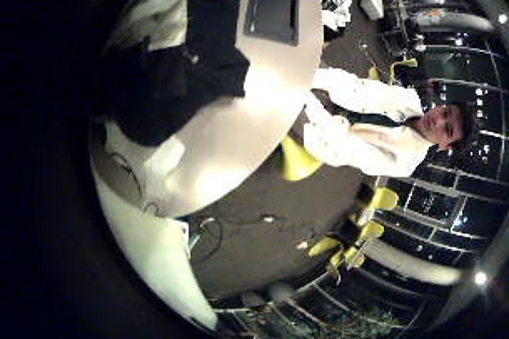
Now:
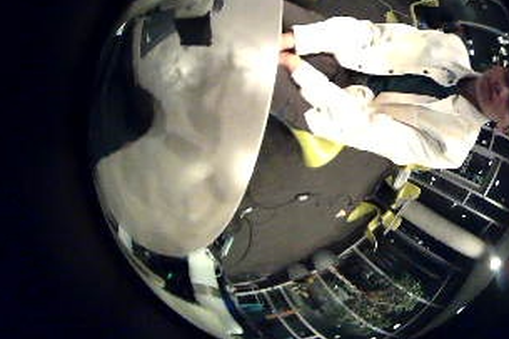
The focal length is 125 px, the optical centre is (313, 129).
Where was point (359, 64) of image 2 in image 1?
[344, 102]
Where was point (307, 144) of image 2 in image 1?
[292, 157]
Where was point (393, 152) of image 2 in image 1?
[360, 163]
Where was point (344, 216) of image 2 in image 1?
[306, 249]
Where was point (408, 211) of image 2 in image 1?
[371, 249]
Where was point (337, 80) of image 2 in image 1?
[327, 110]
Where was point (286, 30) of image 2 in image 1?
hidden
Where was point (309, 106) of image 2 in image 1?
[308, 120]
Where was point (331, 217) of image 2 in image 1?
[292, 247]
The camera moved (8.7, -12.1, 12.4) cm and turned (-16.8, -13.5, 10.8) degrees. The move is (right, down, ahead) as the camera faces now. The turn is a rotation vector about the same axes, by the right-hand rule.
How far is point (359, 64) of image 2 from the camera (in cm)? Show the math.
In image 1: (344, 102)
Lens distortion: too large to triangulate
Estimated depth ≈ 36.1 cm
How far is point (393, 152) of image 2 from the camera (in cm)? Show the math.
In image 1: (360, 163)
Lens distortion: too large to triangulate
Estimated depth ≈ 31.2 cm
